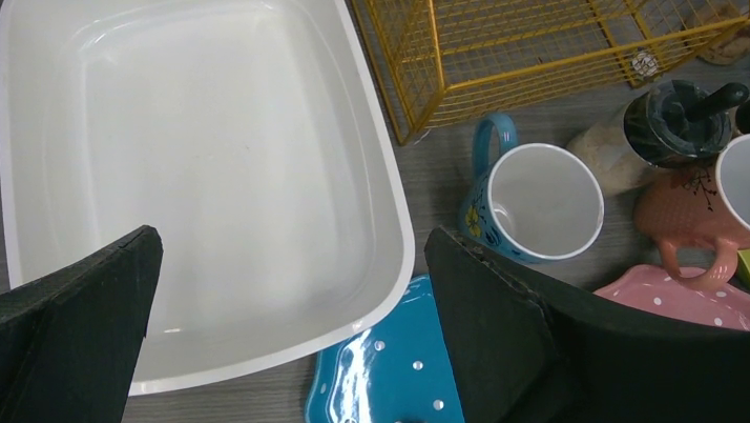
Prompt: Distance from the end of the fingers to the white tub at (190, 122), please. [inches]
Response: approximately 11.9 inches

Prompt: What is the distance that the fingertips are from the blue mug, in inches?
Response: approximately 11.5 inches

